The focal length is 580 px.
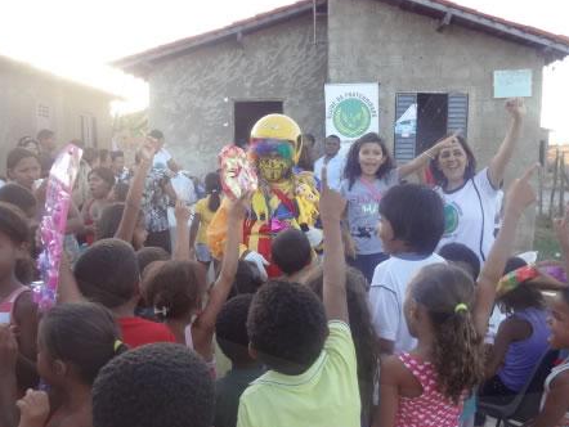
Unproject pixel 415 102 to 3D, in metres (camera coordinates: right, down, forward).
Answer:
(2.03, -1.73, 9.27)

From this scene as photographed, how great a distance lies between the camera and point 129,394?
1158mm

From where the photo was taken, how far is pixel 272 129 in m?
3.36

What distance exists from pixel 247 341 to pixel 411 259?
78 cm

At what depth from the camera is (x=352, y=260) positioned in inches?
154

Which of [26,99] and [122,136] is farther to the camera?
[26,99]

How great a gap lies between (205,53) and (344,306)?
872 centimetres

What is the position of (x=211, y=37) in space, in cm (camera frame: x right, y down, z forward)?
(-122, -294, 979)

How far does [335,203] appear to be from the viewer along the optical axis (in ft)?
7.38

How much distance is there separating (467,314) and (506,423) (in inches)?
51.3

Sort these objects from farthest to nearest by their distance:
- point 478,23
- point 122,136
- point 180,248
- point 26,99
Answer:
point 26,99 > point 478,23 > point 122,136 > point 180,248

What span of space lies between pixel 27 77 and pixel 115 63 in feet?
19.7

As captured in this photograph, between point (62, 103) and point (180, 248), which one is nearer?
point (180, 248)

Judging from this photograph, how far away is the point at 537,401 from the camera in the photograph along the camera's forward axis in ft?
9.28

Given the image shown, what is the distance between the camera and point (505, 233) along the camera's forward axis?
2.26 m

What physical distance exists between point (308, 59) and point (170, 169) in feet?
14.1

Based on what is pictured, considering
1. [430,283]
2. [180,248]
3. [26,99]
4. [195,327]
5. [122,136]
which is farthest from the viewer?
[26,99]

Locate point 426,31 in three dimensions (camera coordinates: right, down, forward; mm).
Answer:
(2193, -2813, 9247)

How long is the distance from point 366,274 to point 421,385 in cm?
195

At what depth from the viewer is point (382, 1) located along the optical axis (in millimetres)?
9144

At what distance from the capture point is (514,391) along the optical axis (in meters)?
2.91

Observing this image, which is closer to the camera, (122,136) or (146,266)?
(146,266)

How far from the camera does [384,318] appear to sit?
2301 millimetres
